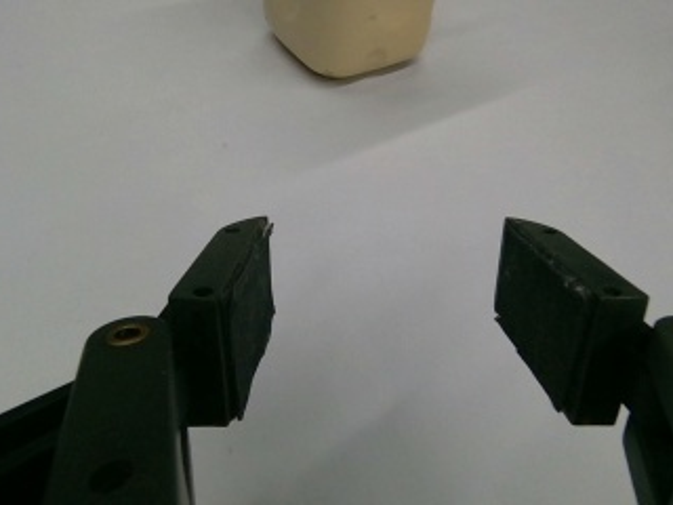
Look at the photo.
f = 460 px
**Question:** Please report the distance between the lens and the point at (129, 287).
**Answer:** 17.1 centimeters

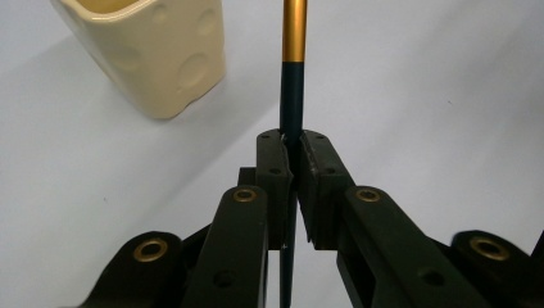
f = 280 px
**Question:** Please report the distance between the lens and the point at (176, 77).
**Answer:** 18.5 centimeters

